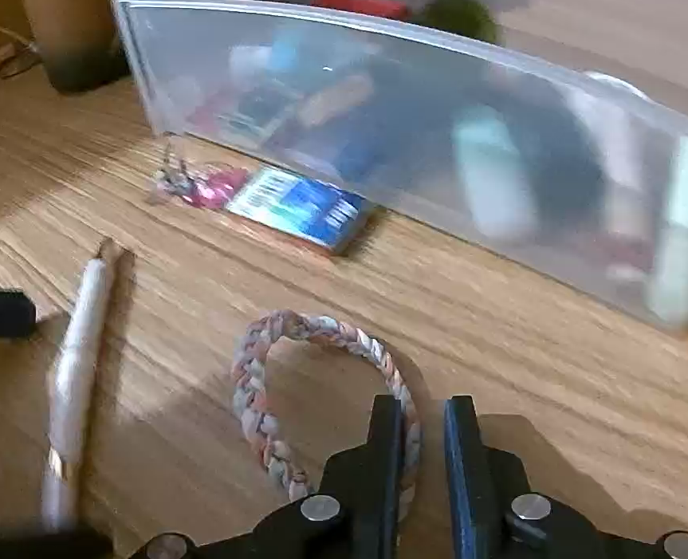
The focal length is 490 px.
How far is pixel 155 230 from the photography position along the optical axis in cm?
18.9

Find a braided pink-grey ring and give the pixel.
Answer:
(298, 376)

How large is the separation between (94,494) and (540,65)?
0.549 ft

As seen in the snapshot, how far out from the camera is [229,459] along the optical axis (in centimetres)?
12.6

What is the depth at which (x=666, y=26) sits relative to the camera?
0.19 meters

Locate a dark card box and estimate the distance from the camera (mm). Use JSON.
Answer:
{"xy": [298, 209], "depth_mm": 178}

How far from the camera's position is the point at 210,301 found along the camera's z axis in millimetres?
163

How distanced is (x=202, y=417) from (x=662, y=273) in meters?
0.14

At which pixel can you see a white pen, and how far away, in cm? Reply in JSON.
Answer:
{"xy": [79, 356], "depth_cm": 14.1}

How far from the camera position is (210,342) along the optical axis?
0.15 metres

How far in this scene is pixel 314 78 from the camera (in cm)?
15.3

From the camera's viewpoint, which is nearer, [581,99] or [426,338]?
[581,99]

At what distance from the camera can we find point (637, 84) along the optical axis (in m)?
0.22

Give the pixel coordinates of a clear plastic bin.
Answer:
[426, 1]

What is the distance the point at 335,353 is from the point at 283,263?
4.1cm

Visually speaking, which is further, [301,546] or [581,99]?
[581,99]

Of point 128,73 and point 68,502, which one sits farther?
point 128,73

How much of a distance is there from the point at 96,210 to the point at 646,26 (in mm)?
282

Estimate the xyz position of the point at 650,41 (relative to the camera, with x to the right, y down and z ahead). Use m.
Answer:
(0.154, -0.127, 0.197)

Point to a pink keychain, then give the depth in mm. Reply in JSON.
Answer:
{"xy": [194, 185], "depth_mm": 203}

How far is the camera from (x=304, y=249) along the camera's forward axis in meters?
0.17

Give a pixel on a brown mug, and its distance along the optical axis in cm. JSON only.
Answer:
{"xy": [67, 1], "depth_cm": 23.5}

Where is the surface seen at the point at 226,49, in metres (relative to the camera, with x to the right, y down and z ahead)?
(-0.046, -0.084, 0.165)
